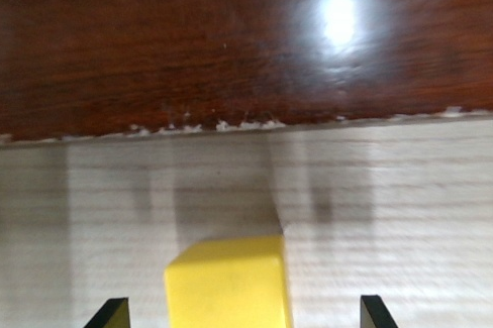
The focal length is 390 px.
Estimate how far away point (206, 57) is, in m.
0.119
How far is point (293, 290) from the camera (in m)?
0.200
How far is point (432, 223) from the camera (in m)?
0.197
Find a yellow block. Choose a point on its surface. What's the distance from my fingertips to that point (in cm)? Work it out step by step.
Where the fingertips would meet: pixel (245, 303), depth ≈ 16.4 cm
Yellow block: pixel (230, 309), depth ≈ 14.7 cm
Forward = object depth - fingertip depth = 14.7 - 16.4 = -1.7 cm
Right of the fingertips ≈ -0.4 cm
Down from the fingertips ≈ -0.4 cm
Distance = √(forward² + right² + down²) = √((-1.7)² + (-0.4)² + (-0.4)²) = 1.8 cm
